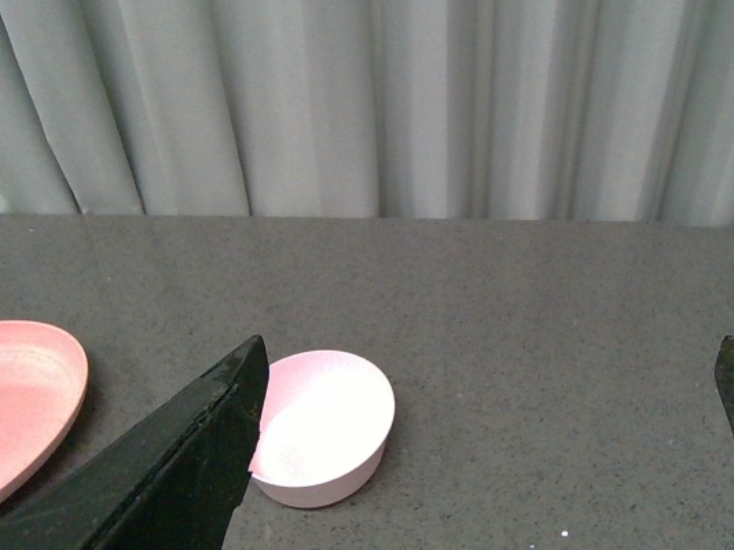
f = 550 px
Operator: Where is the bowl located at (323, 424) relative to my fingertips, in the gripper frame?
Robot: left 3.9 in, down 11.4 in, forward 8.9 in
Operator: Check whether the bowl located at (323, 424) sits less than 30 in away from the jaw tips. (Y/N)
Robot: Y
